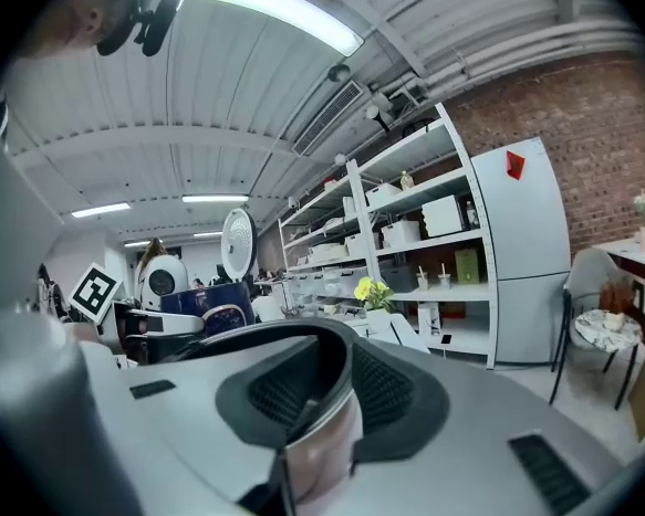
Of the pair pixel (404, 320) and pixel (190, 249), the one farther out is pixel (190, 249).
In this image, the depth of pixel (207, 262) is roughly 5.52 meters.
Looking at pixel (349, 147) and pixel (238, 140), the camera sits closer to pixel (238, 140).
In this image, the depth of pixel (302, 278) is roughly 2.36 meters.
